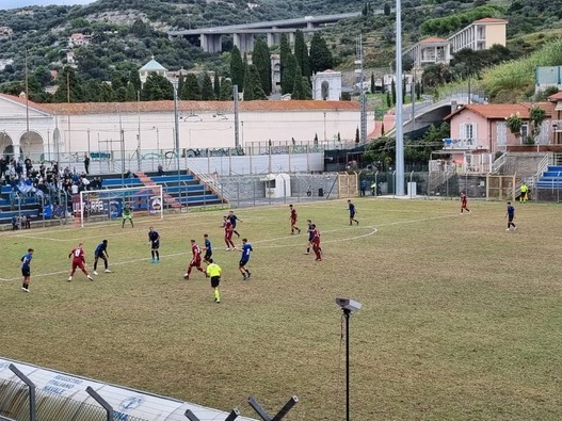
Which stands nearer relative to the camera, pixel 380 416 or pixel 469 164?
pixel 380 416

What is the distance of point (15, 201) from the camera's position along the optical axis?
48433mm

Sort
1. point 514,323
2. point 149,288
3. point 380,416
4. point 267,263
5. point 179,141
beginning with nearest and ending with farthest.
1. point 380,416
2. point 514,323
3. point 149,288
4. point 267,263
5. point 179,141

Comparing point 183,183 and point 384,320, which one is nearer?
point 384,320

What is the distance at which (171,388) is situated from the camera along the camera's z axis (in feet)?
48.9

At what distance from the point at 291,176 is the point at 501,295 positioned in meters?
45.0

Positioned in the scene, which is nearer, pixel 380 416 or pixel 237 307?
pixel 380 416

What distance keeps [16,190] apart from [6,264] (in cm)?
1874

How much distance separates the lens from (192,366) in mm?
16377

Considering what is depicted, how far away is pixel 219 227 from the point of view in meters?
43.5

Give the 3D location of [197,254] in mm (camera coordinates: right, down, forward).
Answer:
(-2727, 1434, 27142)

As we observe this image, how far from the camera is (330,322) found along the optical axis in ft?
65.6

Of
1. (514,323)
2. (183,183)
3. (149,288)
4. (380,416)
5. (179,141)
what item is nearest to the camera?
(380,416)

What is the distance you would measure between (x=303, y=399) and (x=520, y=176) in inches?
1931

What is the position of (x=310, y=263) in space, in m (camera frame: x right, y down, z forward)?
(1.07, 1.91, 29.87)

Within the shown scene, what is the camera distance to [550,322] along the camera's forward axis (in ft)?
63.9

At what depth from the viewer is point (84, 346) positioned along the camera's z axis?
59.3 ft

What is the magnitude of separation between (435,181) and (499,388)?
159 feet

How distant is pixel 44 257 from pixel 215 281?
13.1 m

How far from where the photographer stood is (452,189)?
6087cm

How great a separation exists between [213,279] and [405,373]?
8454 mm

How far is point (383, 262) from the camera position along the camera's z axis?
29.6 metres

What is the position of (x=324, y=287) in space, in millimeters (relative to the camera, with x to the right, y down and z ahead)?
(1303, 2293, 24876)
